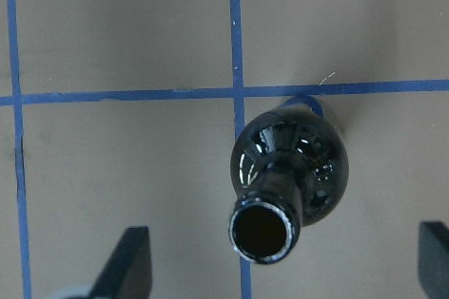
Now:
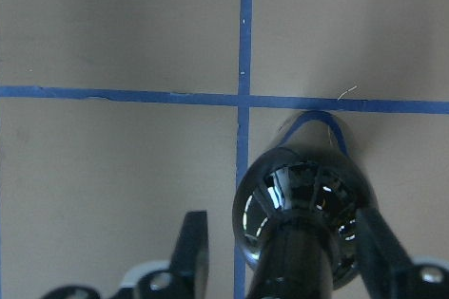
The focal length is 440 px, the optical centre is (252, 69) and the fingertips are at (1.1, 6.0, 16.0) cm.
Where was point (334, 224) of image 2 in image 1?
[310, 166]
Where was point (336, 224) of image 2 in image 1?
[312, 166]
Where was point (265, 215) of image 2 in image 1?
[253, 162]
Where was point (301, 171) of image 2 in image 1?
[282, 128]
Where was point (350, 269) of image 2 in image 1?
[324, 204]
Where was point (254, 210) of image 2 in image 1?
[246, 163]
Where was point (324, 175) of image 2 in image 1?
[303, 130]
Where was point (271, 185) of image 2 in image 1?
[258, 142]
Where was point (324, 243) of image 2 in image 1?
[298, 181]
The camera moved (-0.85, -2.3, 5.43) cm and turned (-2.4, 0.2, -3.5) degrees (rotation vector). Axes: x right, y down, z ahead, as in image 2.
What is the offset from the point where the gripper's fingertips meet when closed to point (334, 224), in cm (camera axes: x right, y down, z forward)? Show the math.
In image 1: (310, 166)
Lens distortion: small
Without the rotation = (310, 166) rotated by (2.4, -0.2, 3.5) degrees = (303, 150)
Parallax in y = 150 - 224 = -74 px
Pixels from centre = 150 - 69 = 81 px
Depth = (focal length * move down - pixels from centre * move ahead) / parallax = (440 * (-2.3) - 81 * 5.43) / (-74) = (-1012 - 439.83) / (-74) = -1451.83 / (-74) = 19.6 cm
Right of the camera = (x - centre x) * depth / focal length = (334 - 252) * 19.6 / 440 = 3.7 cm
Down from the camera = (y - centre y) * depth / focal length = (224 - 69) * 19.6 / 440 = 6.9 cm
Offset = (right, down, depth) - fingertips = (3.7, 6.9, 19.6) - (1.1, 6.0, 16.0) = (2.6, 0.9, 3.6) cm
Between the fingers? no
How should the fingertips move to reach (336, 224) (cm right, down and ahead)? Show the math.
In image 1: (312, 166)
Lens distortion: small
Without the rotation = (312, 166) rotated by (2.4, -0.2, 3.5) degrees = (305, 150)
Parallax in y = 150 - 224 = -74 px
Pixels from centre = 150 - 69 = 81 px
Depth = (focal length * move down - pixels from centre * move ahead) / parallax = (440 * (-2.3) - 81 * 5.43) / (-74) = (-1012 - 439.83) / (-74) = -1451.83 / (-74) = 19.6 cm
Right of the camera = (x - centre x) * depth / focal length = (336 - 252) * 19.6 / 440 = 3.7 cm
Down from the camera = (y - centre y) * depth / focal length = (224 - 69) * 19.6 / 440 = 6.9 cm
Offset = (right, down, depth) - fingertips = (3.7, 6.9, 19.6) - (1.1, 6.0, 16.0) = (2.6, 0.9, 3.6) cm
Between the fingers? no
